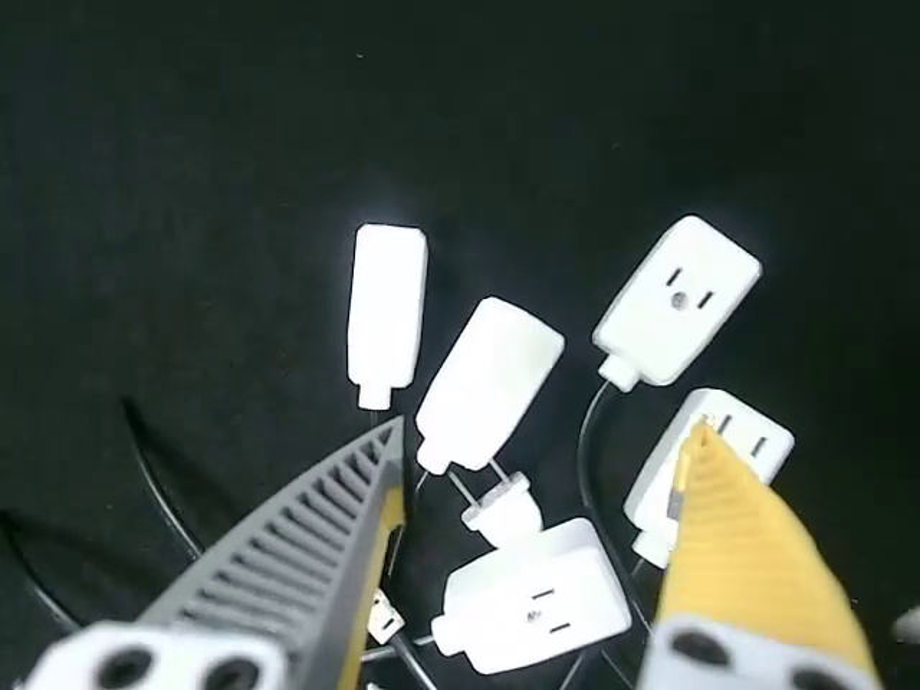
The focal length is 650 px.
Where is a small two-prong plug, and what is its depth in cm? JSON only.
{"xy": [496, 502], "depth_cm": 20.4}
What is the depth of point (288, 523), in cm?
9.8
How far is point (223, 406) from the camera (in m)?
0.223
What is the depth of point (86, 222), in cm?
23.3
